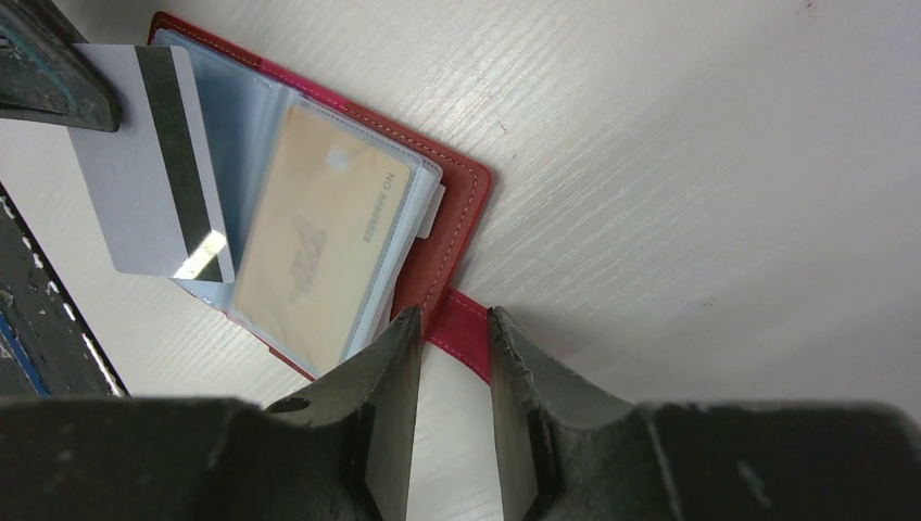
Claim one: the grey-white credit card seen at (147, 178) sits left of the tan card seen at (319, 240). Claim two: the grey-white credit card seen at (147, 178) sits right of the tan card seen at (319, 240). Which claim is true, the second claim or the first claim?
the first claim
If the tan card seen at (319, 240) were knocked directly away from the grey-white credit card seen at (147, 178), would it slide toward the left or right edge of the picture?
right
